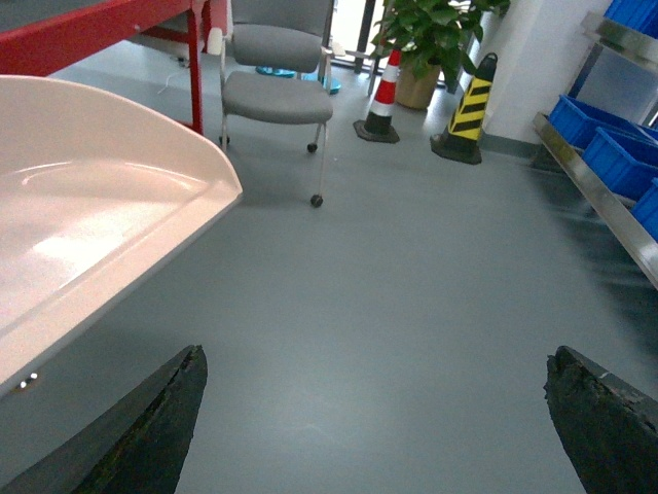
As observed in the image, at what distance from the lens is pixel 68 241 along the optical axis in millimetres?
251

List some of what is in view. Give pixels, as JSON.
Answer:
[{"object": "potted plant", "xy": [427, 35]}, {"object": "grey chair", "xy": [279, 86]}]

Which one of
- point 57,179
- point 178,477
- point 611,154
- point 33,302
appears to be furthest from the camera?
point 611,154

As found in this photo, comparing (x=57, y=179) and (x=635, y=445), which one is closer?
(x=635, y=445)

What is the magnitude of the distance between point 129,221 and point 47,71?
2.949 feet

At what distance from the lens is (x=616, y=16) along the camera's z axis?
2121mm

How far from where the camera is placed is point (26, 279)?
22.8 cm

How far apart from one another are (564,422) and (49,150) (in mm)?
326

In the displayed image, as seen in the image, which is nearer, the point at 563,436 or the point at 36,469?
the point at 36,469

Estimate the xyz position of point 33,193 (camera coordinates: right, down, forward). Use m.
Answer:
(-0.198, -0.040, 0.269)

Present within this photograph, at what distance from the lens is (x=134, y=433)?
7.0 cm

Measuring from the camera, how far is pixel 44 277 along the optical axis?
23.0 centimetres

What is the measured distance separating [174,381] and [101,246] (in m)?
0.205

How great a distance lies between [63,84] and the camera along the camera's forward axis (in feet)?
0.937

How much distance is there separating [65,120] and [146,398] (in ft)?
0.896

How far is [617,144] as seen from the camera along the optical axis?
1.929 meters

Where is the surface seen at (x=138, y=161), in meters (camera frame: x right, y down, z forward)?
(-0.142, -0.068, 0.298)

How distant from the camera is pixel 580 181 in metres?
2.085
